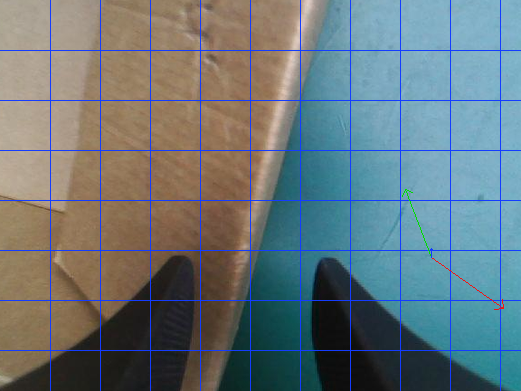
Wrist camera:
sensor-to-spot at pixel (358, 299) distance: 9.7 cm
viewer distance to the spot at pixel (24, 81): 23.0 cm
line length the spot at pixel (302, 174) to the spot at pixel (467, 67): 9.2 cm
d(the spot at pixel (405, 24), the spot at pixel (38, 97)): 18.9 cm
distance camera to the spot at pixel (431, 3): 21.0 cm
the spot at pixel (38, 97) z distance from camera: 23.0 cm
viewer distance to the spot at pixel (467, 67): 21.3 cm
